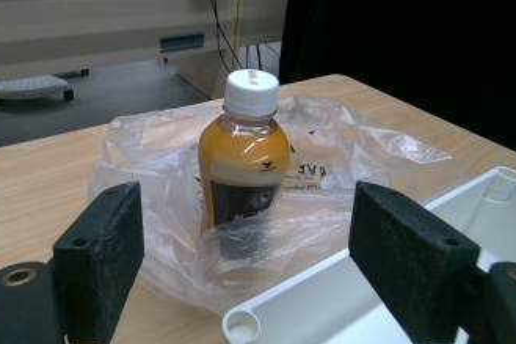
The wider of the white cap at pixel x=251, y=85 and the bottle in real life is the bottle.
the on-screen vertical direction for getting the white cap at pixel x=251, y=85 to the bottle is down
